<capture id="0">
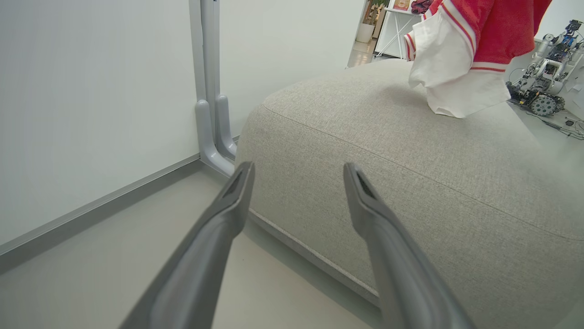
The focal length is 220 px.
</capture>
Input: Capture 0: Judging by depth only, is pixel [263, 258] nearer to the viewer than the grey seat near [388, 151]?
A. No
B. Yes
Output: A
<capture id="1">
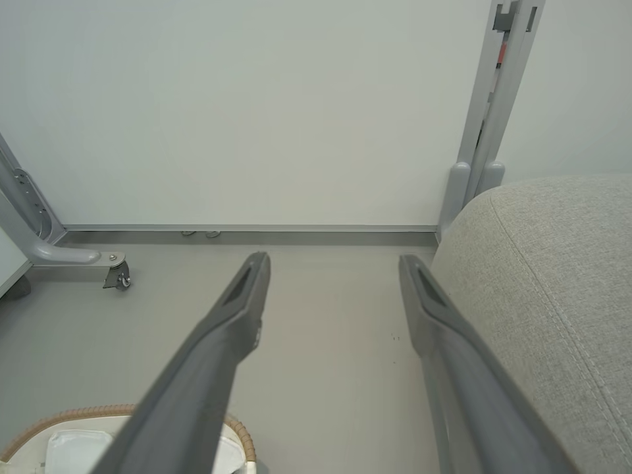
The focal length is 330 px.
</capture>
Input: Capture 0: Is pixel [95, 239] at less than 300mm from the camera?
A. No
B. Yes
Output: A
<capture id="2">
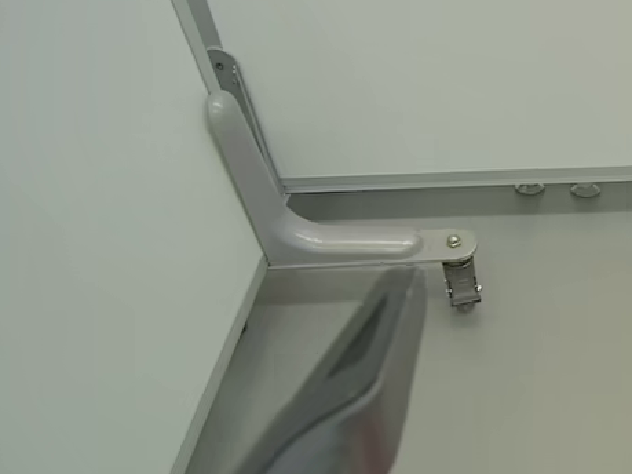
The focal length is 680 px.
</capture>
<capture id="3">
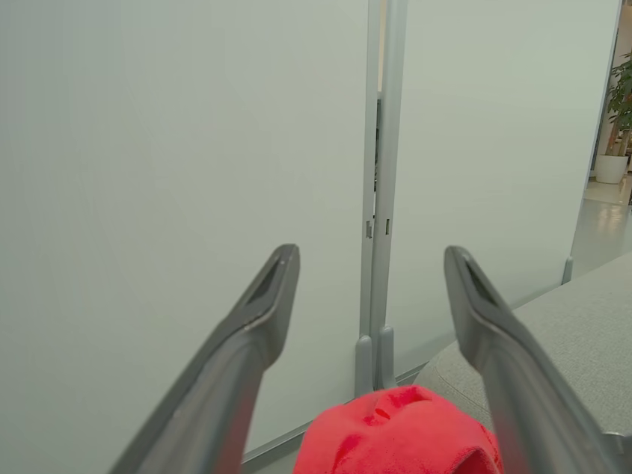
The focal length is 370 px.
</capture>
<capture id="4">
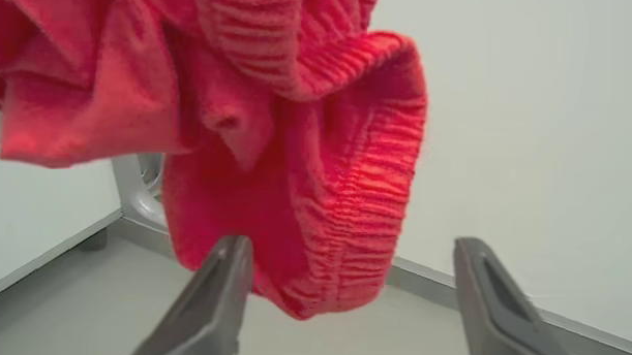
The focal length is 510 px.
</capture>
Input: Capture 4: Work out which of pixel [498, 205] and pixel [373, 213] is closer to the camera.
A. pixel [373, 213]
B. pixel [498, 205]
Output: A
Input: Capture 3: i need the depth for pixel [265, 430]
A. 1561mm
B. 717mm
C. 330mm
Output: B
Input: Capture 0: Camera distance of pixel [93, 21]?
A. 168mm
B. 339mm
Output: B
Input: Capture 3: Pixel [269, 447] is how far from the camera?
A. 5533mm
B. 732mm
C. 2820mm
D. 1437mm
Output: B
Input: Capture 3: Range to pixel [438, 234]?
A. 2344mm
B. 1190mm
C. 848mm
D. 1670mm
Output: C
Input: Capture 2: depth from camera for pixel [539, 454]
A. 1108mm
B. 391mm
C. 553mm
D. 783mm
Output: C
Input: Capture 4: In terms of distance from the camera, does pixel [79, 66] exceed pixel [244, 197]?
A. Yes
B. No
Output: B
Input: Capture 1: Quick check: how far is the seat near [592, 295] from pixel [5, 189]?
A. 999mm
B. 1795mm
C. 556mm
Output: A
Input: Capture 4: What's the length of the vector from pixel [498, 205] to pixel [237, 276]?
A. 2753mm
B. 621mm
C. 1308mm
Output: B
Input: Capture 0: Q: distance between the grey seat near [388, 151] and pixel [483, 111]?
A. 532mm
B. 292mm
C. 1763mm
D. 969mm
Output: B
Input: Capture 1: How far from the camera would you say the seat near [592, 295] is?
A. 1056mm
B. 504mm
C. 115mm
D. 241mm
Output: D
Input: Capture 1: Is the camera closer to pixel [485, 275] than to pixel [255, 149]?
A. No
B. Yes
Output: B
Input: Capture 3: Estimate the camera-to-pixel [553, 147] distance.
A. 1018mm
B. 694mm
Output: A
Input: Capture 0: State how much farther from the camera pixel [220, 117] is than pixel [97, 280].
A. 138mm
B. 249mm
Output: B
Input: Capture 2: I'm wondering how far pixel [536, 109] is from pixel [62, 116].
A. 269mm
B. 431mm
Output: B
